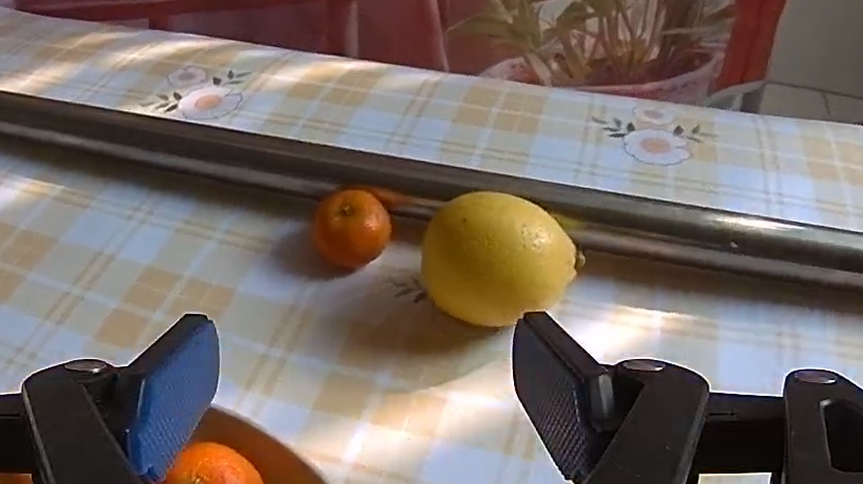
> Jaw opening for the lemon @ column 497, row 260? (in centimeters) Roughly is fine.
That'd be about 6 centimeters.
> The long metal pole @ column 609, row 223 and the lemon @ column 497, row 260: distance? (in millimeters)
Looks like 71 millimeters.
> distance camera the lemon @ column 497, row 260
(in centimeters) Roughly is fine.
That's 29 centimeters.
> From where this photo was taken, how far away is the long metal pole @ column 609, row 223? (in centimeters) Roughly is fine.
Roughly 33 centimeters.
